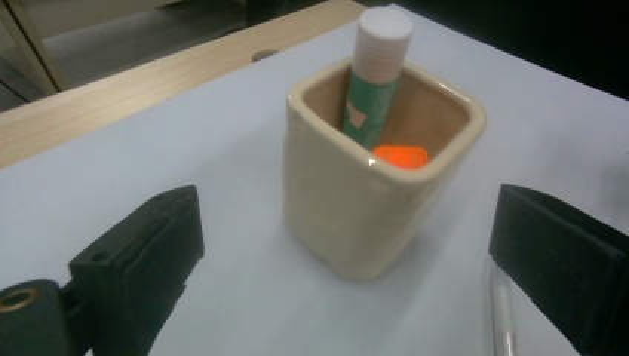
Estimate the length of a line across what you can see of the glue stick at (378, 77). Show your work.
Real span ≈ 2.3 cm
Edge pixels: (352, 71), (395, 82)
Span in pixels = √((395 - 352)² + (82 - 71)²) = 44 px
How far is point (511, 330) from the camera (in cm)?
19.7
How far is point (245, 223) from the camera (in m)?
0.230
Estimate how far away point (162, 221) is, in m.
0.073
